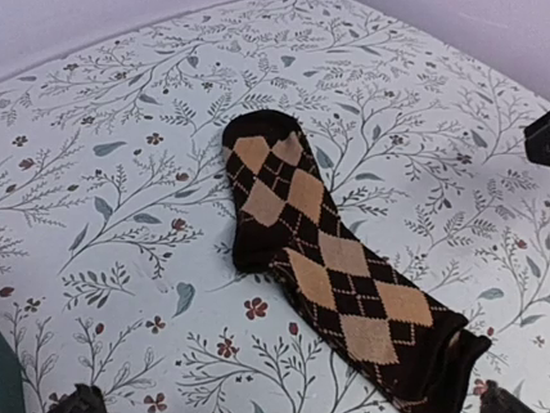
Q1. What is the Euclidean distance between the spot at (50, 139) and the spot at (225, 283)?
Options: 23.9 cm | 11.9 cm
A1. 23.9 cm

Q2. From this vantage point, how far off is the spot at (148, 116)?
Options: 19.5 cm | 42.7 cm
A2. 42.7 cm

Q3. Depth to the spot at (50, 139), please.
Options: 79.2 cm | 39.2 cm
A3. 39.2 cm

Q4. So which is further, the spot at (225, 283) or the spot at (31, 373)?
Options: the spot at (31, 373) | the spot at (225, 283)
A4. the spot at (225, 283)

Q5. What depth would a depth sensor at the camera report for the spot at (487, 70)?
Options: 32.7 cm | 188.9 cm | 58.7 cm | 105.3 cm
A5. 58.7 cm

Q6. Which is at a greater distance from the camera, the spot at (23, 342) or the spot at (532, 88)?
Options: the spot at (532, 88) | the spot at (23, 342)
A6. the spot at (532, 88)

